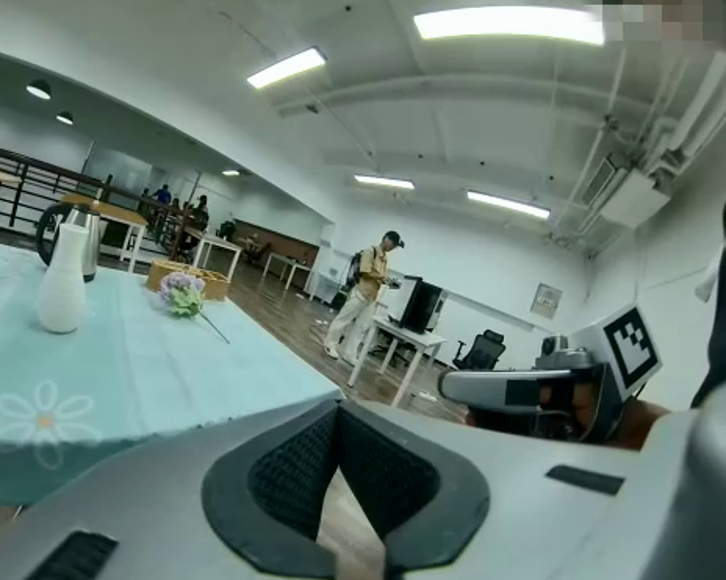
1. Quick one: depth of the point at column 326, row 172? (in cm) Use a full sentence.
The point at column 326, row 172 has a depth from the camera of 522.4 centimeters.
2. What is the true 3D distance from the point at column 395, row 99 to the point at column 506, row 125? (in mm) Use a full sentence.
The segment joining the point at column 395, row 99 and the point at column 506, row 125 has a length of 1451 millimeters.
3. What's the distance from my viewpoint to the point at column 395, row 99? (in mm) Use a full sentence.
Looking through the camera, the point at column 395, row 99 is about 2567 millimeters away.
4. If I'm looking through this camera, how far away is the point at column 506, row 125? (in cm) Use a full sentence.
The distance between the lens and the point at column 506, row 125 is 245.4 centimeters.
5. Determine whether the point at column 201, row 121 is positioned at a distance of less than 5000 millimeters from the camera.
Yep.
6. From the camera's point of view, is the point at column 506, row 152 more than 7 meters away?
Nope.
